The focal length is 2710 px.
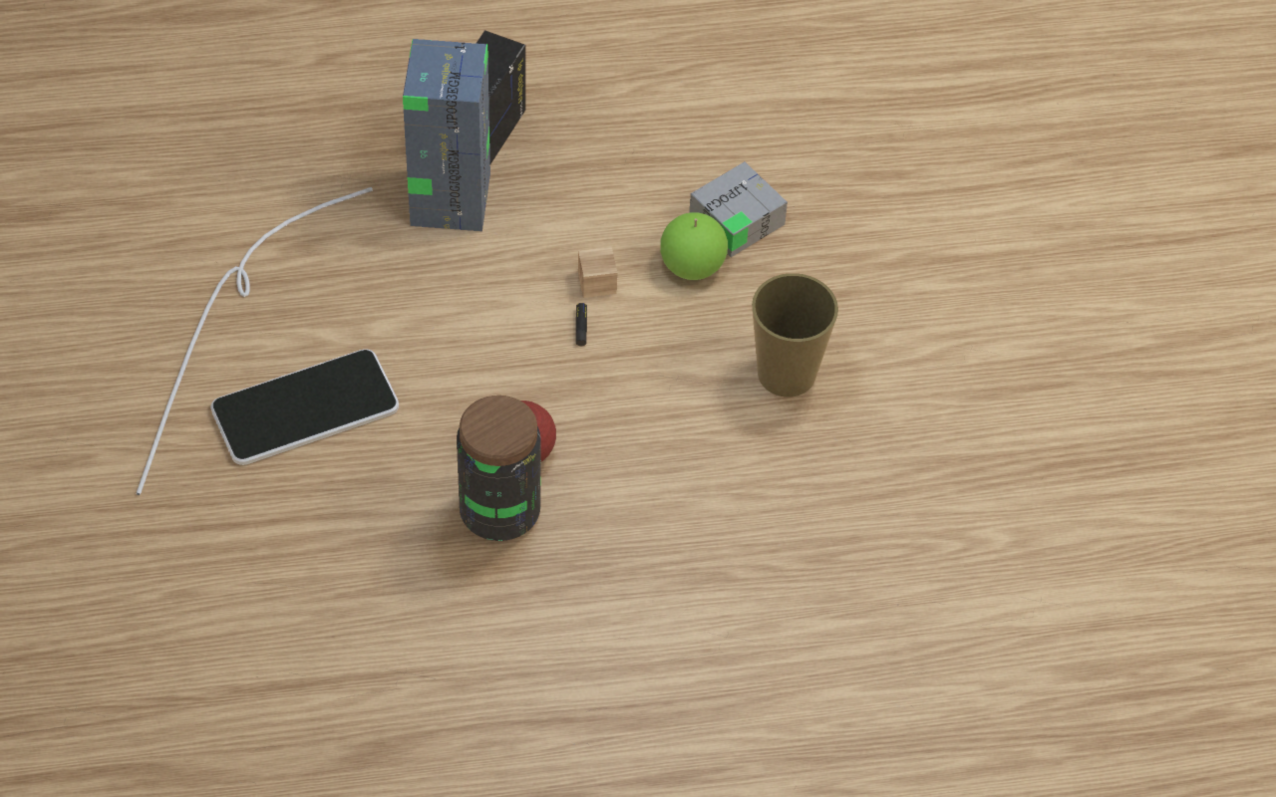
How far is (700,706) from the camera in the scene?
2309mm

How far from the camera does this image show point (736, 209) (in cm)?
258.8

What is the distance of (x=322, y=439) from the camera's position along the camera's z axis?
2460 mm

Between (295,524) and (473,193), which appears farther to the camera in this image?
(473,193)

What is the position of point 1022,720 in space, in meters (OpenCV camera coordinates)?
(0.328, 0.275, 2.311)

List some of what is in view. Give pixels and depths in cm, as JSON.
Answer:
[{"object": "phone", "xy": [304, 406], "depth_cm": 247.1}, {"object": "battery", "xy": [581, 324], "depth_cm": 253.3}]

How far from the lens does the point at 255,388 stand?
2.482 metres

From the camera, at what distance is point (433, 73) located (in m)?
2.477

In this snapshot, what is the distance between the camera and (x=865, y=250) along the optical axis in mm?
2609

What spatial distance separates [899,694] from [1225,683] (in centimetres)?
28.4

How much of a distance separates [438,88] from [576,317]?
9.94 inches

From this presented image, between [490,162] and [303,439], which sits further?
[490,162]

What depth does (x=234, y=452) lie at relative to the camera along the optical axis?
2.439 meters

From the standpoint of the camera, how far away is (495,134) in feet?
8.660

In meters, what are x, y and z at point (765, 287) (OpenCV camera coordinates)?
(0.115, -0.101, 2.454)

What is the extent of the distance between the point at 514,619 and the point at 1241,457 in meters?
0.685

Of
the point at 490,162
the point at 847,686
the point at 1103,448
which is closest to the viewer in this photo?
the point at 847,686

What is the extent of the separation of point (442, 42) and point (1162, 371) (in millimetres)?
738
